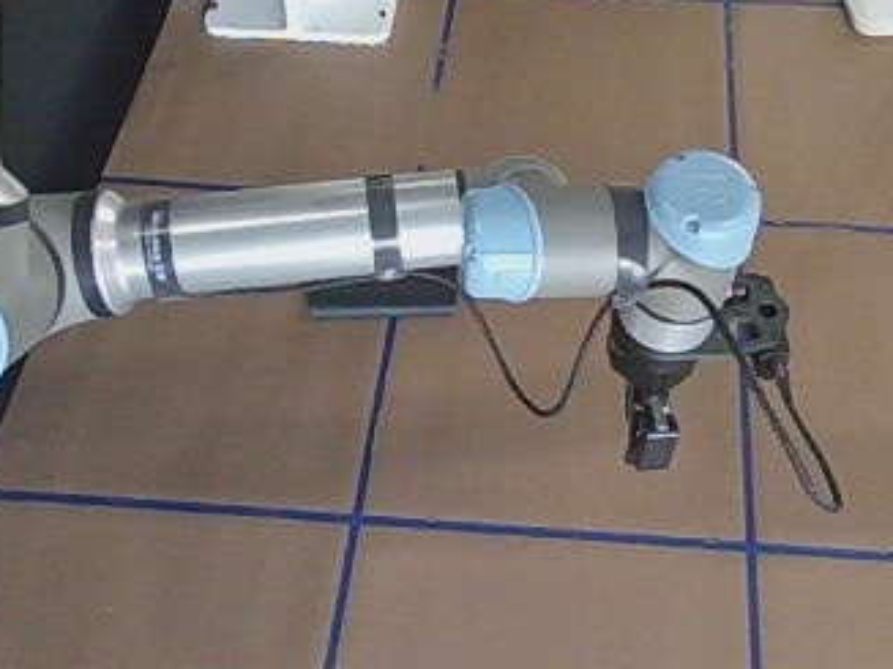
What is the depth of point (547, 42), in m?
1.408
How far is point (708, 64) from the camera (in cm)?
139.3
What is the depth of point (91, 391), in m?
1.106
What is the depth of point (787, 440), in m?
1.058
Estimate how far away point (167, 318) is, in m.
1.156
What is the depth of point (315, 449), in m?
1.065
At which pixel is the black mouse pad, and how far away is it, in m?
(378, 296), 1.151 m
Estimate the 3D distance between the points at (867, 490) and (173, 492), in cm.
71.5
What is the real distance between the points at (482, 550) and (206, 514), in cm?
28.5
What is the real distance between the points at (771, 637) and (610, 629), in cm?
15.3
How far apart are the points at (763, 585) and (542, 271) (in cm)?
51.4
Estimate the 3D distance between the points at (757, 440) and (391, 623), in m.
0.417
